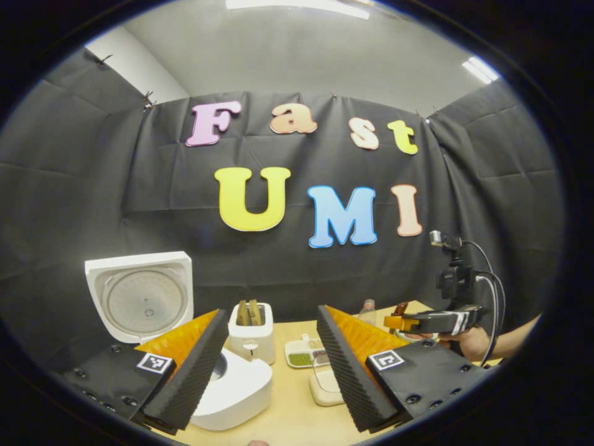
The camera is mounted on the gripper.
Seen from the camera, the toaster @ x=251, y=334 lies at a depth of 458 millimeters.
From the lens, the spot at x=314, y=301 is about 911 millimeters away.
Relative to the camera, the spot at x=248, y=336 sits at a depth of 451 millimeters.
The depth at the spot at x=107, y=150 is 566 millimeters.
distance from the toaster @ x=251, y=334 to the spot at x=324, y=83 is roughly 2808 millimeters
Of the pair the spot at x=120, y=313 and the spot at x=166, y=109, the one farther out is the spot at x=166, y=109.
Of the spot at x=245, y=106 and the spot at x=324, y=83, the one nearer the lens is the spot at x=245, y=106.
